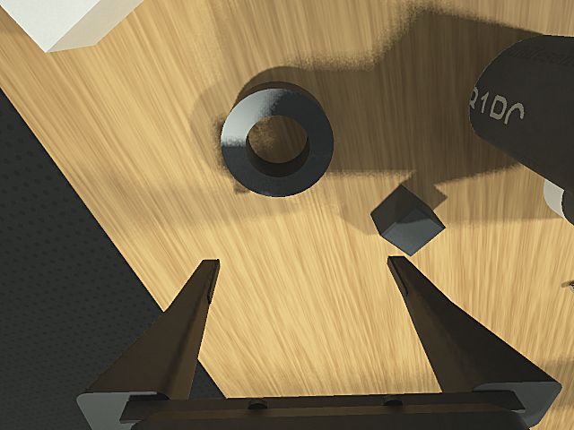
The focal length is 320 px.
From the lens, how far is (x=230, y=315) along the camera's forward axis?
25.0cm

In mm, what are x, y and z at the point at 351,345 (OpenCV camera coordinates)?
(54, 111, 272)

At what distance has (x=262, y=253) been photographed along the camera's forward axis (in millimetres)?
218

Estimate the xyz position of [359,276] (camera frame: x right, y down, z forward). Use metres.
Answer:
(0.052, 0.044, 0.230)

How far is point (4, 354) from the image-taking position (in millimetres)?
1339

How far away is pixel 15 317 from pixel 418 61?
1.602 meters

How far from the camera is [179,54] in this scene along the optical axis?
153 mm

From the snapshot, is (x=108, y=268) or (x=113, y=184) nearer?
(x=113, y=184)

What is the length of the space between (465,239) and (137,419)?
0.209 meters

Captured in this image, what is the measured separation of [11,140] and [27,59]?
0.945 metres

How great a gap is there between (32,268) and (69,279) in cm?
11.9

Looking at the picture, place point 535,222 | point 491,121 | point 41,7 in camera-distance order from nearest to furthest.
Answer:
1. point 41,7
2. point 491,121
3. point 535,222

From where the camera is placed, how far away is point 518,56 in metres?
0.139

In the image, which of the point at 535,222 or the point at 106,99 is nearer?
the point at 106,99

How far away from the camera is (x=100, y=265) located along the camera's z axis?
1094mm

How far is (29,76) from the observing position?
0.157 m

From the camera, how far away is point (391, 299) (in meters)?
0.243
